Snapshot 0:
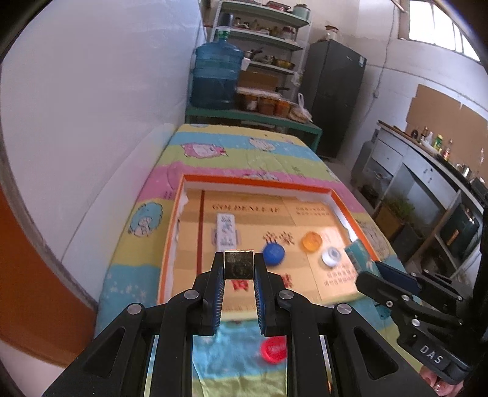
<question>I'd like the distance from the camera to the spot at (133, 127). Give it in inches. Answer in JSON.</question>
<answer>{"estimate_in": 9.8}</answer>
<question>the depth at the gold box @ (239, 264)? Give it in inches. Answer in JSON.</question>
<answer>{"estimate_in": 4.5}</answer>
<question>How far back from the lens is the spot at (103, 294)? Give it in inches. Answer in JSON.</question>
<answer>{"estimate_in": 6.2}</answer>
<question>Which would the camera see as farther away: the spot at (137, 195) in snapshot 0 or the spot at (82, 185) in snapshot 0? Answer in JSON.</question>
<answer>{"estimate": "spot at (137, 195) in snapshot 0"}</answer>
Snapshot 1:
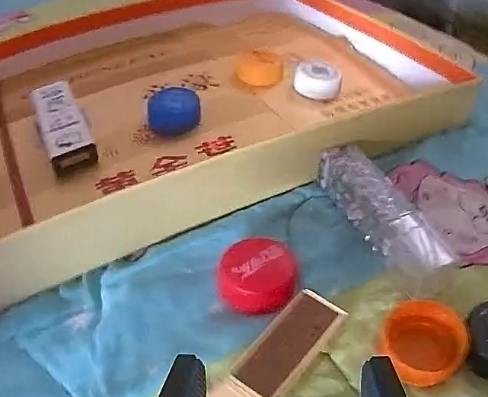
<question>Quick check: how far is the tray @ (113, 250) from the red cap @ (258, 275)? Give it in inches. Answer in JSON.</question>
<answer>{"estimate_in": 2.4}</answer>
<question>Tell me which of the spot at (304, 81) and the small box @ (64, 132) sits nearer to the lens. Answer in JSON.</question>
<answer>{"estimate": "small box @ (64, 132)"}</answer>
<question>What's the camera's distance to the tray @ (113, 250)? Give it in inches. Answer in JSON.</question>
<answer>{"estimate_in": 7.3}</answer>
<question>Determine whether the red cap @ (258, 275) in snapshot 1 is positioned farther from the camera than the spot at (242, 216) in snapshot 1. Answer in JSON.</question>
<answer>{"estimate": false}</answer>
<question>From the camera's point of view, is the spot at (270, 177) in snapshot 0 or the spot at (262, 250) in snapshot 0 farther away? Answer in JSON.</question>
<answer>{"estimate": "spot at (270, 177) in snapshot 0"}</answer>
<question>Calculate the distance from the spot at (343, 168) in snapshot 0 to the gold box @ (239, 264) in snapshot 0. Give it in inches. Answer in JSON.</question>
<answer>{"estimate_in": 93.7}</answer>
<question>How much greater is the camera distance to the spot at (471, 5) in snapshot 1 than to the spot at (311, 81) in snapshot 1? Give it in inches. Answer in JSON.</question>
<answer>{"estimate_in": 40.4}</answer>
